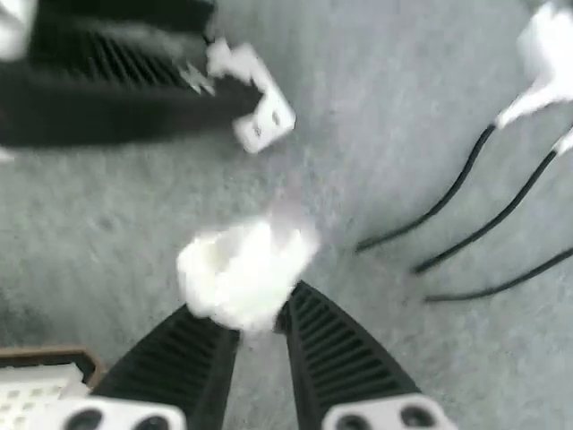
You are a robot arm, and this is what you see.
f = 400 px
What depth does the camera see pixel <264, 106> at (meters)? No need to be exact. 0.21
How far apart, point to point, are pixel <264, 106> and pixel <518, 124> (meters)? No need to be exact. 0.18
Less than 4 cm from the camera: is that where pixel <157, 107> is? no
